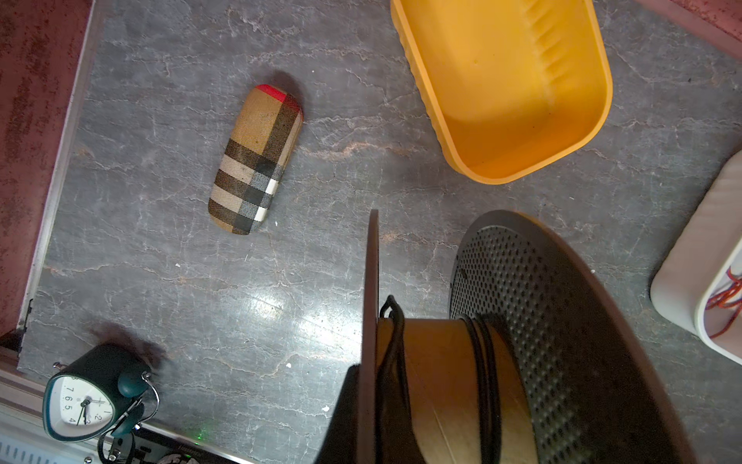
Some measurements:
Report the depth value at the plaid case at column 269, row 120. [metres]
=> About 0.278 m.
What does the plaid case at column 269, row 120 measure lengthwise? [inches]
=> It's 6.1 in long.
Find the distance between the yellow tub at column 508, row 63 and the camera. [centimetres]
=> The yellow tub at column 508, row 63 sits about 30.2 cm away.
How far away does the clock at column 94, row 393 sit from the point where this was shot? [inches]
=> 11.9 in from the camera.
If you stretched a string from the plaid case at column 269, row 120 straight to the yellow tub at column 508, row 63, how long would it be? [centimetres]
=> Looks like 27.8 cm.
